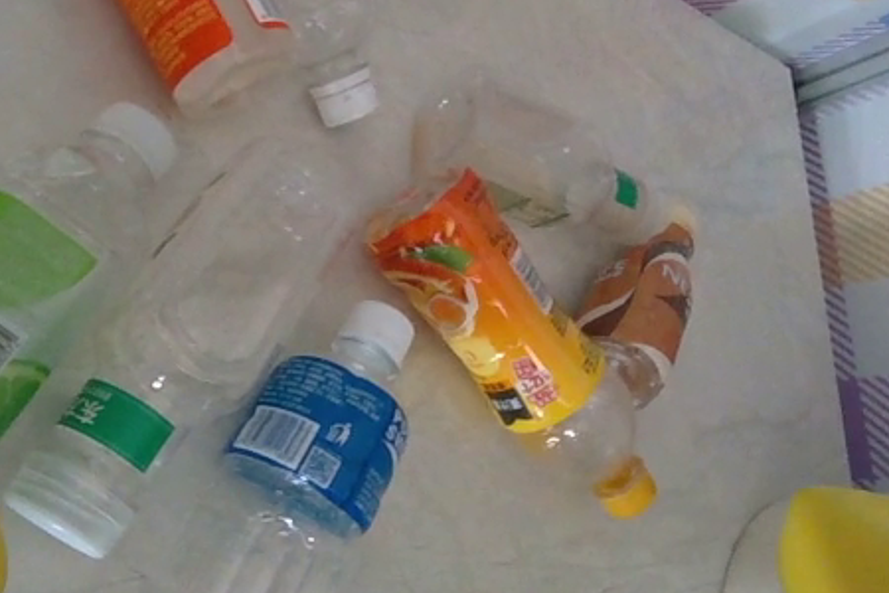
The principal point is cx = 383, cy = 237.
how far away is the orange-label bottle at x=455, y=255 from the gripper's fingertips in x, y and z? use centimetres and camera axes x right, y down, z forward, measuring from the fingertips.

(3.2, -2.7, 25.9)

